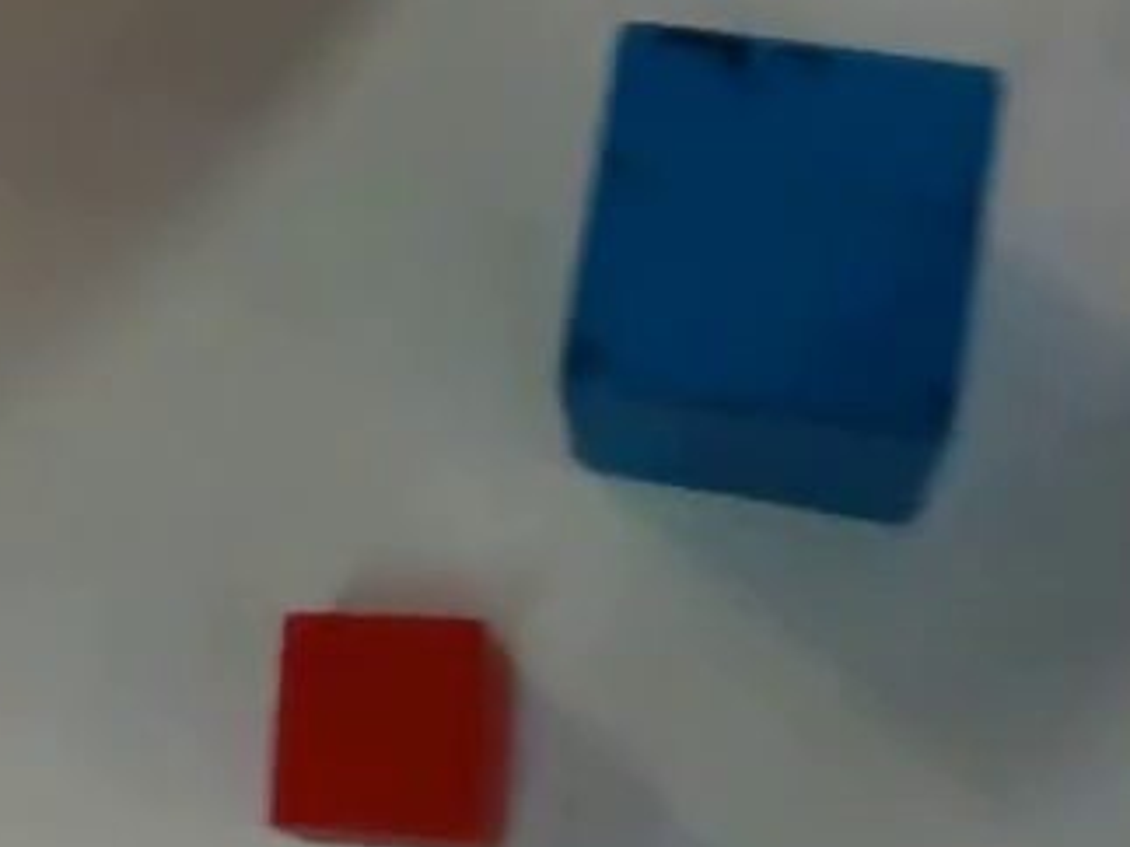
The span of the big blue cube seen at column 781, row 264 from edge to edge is 5.0 cm.
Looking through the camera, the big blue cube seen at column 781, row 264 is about 27.1 cm away.
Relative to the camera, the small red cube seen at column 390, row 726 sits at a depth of 28.4 cm.
